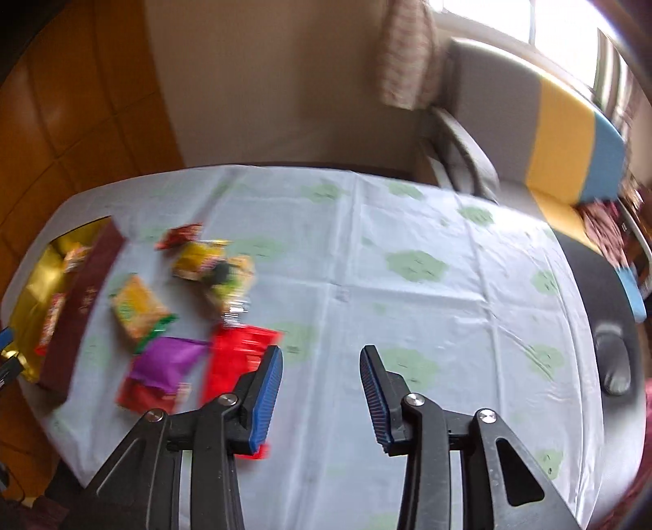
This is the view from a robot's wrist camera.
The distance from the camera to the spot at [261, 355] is 7.9 inches.
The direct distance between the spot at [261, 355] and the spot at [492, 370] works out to 8.6 inches.
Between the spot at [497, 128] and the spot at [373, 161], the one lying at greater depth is the spot at [373, 161].
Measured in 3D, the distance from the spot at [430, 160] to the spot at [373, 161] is 16.9 inches.
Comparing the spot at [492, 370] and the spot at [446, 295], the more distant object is the spot at [446, 295].
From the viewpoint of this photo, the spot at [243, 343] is 8.0 inches away.
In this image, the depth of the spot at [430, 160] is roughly 32.0 inches.
